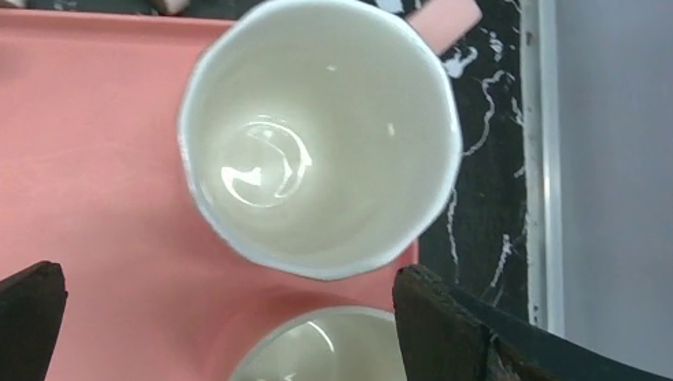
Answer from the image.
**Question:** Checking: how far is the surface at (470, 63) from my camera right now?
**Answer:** Roughly 315 mm from the viewpoint.

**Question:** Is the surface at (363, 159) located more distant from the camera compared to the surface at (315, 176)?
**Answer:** no

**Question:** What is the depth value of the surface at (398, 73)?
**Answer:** The depth is 188 mm.

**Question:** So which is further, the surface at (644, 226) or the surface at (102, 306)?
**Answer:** Farther: the surface at (644, 226)

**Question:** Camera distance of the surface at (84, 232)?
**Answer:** 253 mm, roughly.

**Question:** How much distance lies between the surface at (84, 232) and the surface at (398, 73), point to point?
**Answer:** Around 157 mm.

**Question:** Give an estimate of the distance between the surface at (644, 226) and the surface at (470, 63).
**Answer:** About 117 mm, straight-line.

